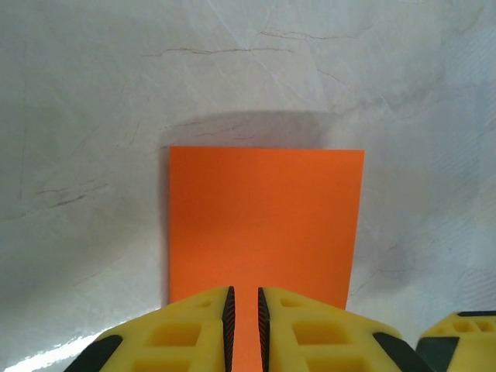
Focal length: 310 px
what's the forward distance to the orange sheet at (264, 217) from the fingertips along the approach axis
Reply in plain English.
About 4.8 cm, forward only.
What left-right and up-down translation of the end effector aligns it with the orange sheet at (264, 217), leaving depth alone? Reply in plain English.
Slide 0.9 cm right and 0.1 cm up.
